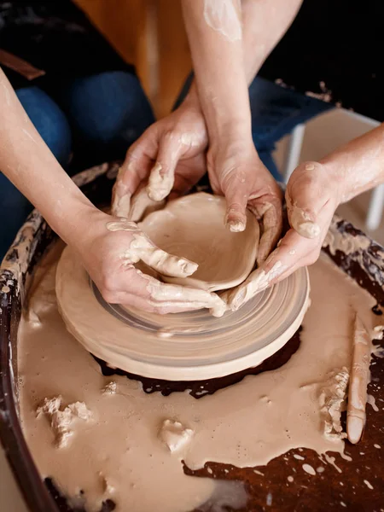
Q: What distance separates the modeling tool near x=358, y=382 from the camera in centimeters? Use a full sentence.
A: From where the picture was taken, the modeling tool near x=358, y=382 is about 85 centimeters away.
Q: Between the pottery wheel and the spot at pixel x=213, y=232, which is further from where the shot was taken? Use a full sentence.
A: Seen from the camera, of the spot at pixel x=213, y=232 and the pottery wheel the further one is the spot at pixel x=213, y=232.
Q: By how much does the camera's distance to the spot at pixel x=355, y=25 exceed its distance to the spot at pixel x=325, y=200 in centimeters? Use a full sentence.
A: The offset in depth of the spot at pixel x=355, y=25 relative to the spot at pixel x=325, y=200 is 33 centimeters.
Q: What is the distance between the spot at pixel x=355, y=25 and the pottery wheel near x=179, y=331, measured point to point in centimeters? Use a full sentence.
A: The vector from the spot at pixel x=355, y=25 to the pottery wheel near x=179, y=331 has a length of 64 centimeters.
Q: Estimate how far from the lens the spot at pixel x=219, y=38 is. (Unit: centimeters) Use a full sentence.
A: The distance from the camera to the spot at pixel x=219, y=38 comes out to 104 centimeters.
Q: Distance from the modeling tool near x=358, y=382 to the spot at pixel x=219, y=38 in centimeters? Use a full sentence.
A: The spot at pixel x=219, y=38 and the modeling tool near x=358, y=382 sit about 50 centimeters from each other.
